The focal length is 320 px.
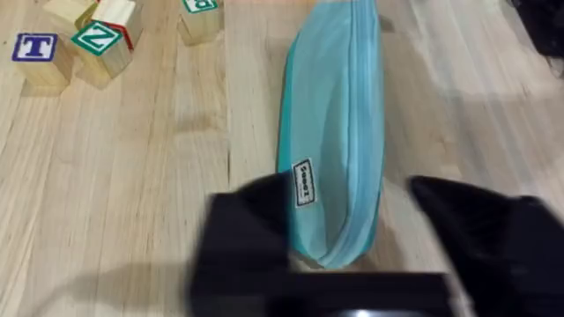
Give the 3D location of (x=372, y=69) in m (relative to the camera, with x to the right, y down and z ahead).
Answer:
(0.061, -0.061, 0.212)

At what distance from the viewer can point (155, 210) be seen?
0.248 m

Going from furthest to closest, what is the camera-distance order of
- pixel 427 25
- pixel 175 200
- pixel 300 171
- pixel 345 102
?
pixel 427 25 > pixel 175 200 > pixel 300 171 > pixel 345 102

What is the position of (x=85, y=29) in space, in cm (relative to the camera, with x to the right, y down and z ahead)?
(-16.2, -11.1, 26.8)

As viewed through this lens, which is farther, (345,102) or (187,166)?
(187,166)

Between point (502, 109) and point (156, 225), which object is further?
point (502, 109)

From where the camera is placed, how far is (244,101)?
0.300 metres

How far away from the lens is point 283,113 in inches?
11.14

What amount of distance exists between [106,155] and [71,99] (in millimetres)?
63

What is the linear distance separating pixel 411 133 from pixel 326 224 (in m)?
0.165

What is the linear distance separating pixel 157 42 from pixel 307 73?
16.2 cm

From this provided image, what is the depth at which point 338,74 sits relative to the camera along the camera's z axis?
218mm

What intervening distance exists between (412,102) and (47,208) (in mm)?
338

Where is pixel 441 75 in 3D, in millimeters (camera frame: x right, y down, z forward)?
(179, -96, 355)

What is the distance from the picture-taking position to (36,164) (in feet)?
0.813

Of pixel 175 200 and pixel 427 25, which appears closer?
pixel 175 200

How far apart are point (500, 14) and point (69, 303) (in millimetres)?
553

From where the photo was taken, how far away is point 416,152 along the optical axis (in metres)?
0.308

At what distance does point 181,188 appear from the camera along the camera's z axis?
0.258 meters

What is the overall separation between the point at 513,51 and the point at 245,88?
334mm

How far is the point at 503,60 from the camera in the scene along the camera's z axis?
382 millimetres

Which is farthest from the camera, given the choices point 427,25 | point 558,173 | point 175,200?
point 427,25

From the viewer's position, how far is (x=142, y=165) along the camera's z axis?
260 mm
